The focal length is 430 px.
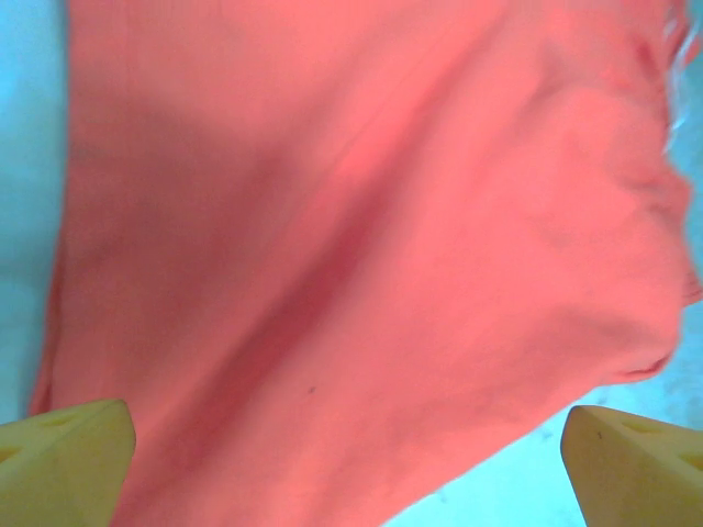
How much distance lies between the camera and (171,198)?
0.490ft

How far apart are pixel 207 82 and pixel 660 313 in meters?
0.34

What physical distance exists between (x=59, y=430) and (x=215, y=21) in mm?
152

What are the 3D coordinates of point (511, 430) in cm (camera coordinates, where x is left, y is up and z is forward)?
(-8.3, -8.2, 21.4)

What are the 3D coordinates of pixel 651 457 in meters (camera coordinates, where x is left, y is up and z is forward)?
(-0.050, -0.031, 0.069)

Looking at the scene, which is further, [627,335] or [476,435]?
[627,335]

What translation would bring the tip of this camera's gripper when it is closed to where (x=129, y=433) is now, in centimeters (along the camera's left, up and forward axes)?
(4.9, -0.3, 0.1)

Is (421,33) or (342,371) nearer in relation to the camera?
(342,371)

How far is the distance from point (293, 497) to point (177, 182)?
4.96 inches

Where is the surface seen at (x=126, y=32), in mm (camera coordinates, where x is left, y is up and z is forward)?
(74, 80, 145)

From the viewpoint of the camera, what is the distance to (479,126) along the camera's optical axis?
0.847ft

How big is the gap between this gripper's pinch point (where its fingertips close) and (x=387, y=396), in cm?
10.7

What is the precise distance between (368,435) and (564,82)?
28.2 cm

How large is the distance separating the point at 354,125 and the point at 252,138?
0.05 m

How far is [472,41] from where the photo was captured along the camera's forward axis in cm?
26.2

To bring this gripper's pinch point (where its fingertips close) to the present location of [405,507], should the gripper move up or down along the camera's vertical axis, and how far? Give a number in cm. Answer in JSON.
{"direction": "down", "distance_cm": 6.6}

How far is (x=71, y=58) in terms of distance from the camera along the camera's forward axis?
0.441ft

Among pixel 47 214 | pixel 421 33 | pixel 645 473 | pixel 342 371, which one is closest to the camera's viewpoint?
pixel 645 473

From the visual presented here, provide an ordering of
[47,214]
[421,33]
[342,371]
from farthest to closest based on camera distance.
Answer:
[421,33] > [342,371] > [47,214]

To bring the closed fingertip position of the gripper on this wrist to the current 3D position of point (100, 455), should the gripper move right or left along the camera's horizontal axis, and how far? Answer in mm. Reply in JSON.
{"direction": "left", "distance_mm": 49}

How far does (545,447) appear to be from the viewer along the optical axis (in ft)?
0.90

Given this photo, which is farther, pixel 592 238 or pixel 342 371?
pixel 592 238

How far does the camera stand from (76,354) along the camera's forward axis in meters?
0.13

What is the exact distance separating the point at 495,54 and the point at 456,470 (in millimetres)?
247

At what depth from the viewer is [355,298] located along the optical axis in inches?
7.60

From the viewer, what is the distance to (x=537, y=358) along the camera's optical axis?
0.25 m

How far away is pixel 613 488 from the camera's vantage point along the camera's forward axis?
0.08 metres
